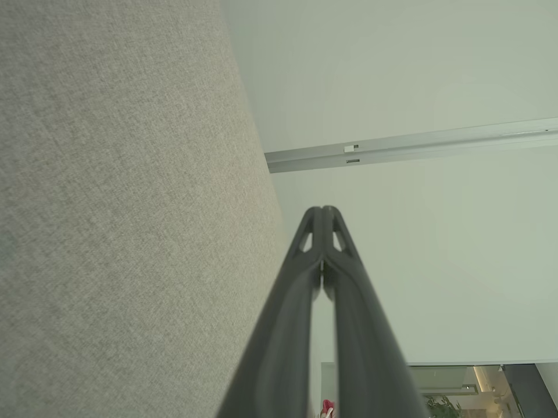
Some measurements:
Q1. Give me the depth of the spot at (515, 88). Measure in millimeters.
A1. roughly 557 mm

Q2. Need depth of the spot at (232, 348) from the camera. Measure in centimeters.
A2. roughly 28.2 cm

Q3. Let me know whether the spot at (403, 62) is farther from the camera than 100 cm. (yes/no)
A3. no

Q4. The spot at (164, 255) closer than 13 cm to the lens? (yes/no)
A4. no

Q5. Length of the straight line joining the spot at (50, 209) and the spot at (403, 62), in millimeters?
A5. roughly 654 mm

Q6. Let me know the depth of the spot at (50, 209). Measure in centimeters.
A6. roughly 14.0 cm

